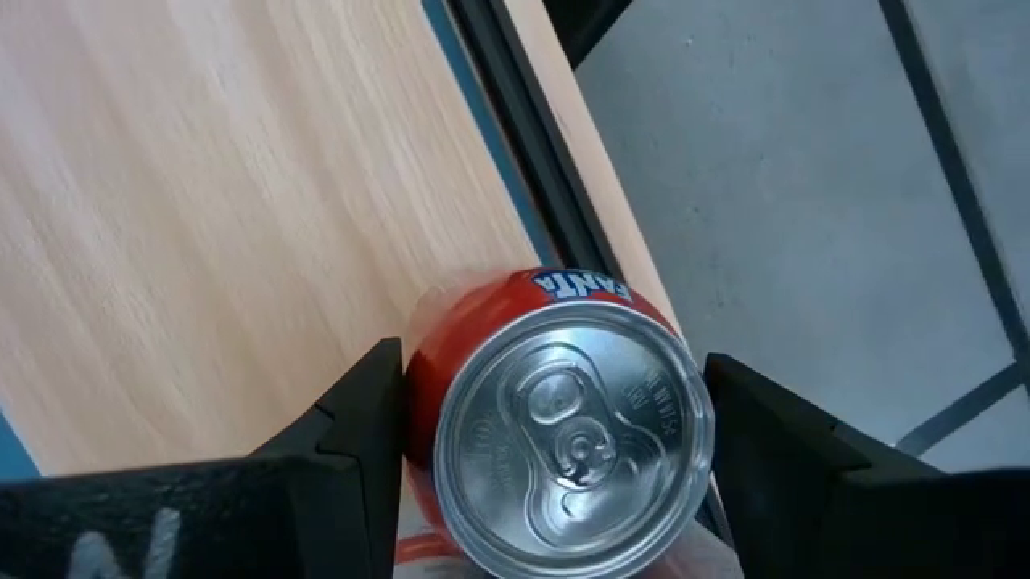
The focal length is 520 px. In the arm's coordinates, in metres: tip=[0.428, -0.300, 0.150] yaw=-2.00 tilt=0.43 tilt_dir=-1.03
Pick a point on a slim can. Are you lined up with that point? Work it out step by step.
Slim can: at (564, 420)
Spot straight below the gripper: (570, 381)
Gap right in the image ≈ -0.009 m
Gap up in the image ≈ -0.003 m
Image right, in the arm's axes = (cos(yaw), sin(yaw)) = (cos(-2.00), sin(-2.00)) = (-0.416, -0.909)
Image up, in the arm's axes = (-sin(yaw), cos(yaw)) = (0.909, -0.416)
Move = gap right * image right + gap up * image up = -0.009 * (-0.416, -0.909) + (-0.003) * (0.909, -0.416) = (0.001, 0.009) m
Goal = tip + move = (0.428, -0.300) + (0.001, 0.009) = (0.429, -0.291) m
Length of the move = sqrt(0.001^2 + 0.009^2) = 0.009 m
Lined up (within 0.02 m)? 0.009 < 0.02, so yes
